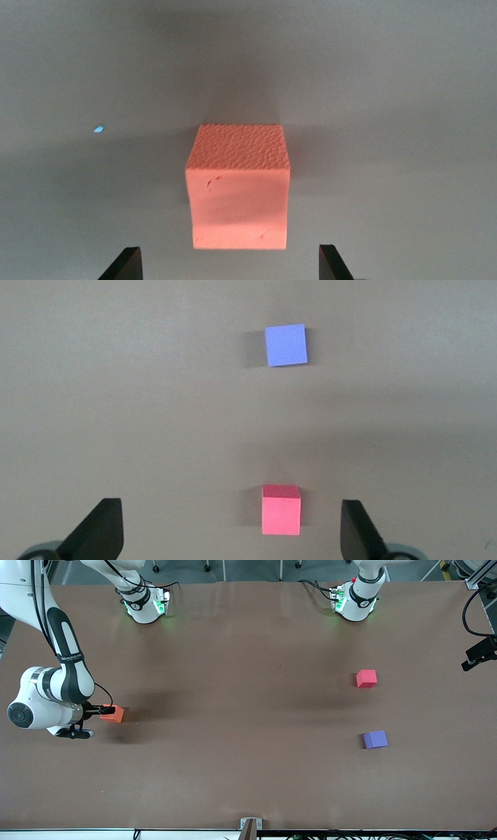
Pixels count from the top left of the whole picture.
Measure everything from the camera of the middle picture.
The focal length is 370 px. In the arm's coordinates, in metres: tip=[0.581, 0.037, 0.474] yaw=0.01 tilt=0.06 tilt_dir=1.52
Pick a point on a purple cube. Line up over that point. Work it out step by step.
Purple cube: pixel (287, 345)
Where the gripper would land: (248, 410)
Offset right in the image ≈ 0.064 m
Offset up in the image ≈ 0.106 m
Image right, in the arm's axes = (cos(yaw), sin(yaw)) = (cos(0.01), sin(0.01)) = (1.000, 0.010)
Image up, in the arm's axes = (-sin(yaw), cos(yaw)) = (-0.010, 1.000)
Move = offset right × image right + offset up × image up = 0.064 × (1.000, 0.010) + 0.106 × (-0.010, 1.000) = (0.063, 0.107) m
Goal = tip + move = (0.581, 0.037) + (0.063, 0.107) = (0.644, 0.144) m
Distance to move = √(0.063² + 0.107²) = 0.124 m
Lined up before moving (within 0.02 m)? 0.124 ≥ 0.02, so no
